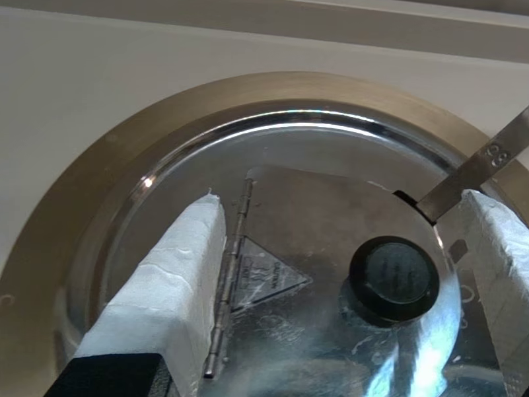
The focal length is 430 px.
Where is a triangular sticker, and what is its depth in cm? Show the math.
Position in the image: (268, 278)
Endpoints: (246, 306), (278, 258)
Span in the image = sqrt((278 - 246)**2 + (306 - 258)**2) = 58 px
Physical span ~ 3.0 cm
Depth = focal length * physical span / span in the image = 430 * 3.0 / 58 = 22.2 cm
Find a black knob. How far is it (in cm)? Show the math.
Position in the image: (394, 283)
Endpoints: (351, 288), (436, 269)
Span in the image = sqrt((436 - 351)**2 + (288 - 269)**2) = 87 px
Physical span ~ 4.2 cm
Depth = focal length * physical span / span in the image = 430 * 4.2 / 87 = 20.8 cm
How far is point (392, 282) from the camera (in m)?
0.204
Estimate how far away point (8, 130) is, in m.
0.256
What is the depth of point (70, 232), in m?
0.215
